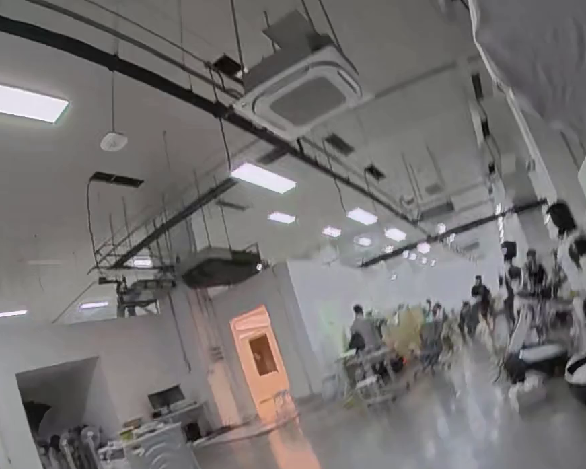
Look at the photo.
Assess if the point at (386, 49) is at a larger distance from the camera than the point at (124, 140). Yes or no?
yes
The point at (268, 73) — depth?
approximately 3.36m
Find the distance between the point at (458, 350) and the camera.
approximately 6.14m
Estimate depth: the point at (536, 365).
approximately 3.05m
